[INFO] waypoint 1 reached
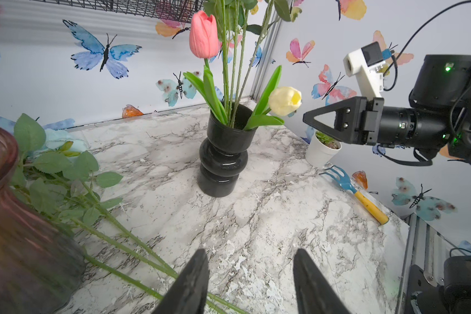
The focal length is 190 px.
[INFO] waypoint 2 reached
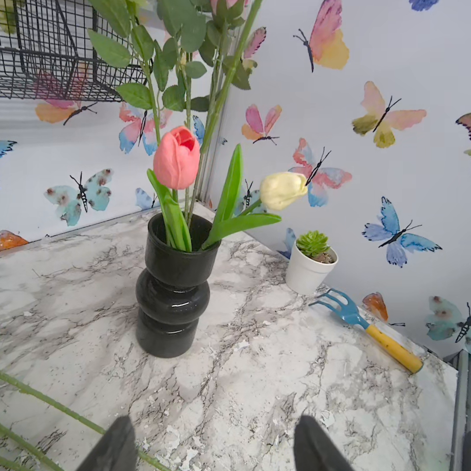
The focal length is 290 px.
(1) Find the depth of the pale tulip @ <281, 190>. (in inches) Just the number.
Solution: 10.4
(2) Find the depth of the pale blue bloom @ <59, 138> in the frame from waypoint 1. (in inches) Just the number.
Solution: 13.6
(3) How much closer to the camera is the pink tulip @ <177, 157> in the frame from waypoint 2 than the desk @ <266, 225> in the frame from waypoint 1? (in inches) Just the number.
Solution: 8.1
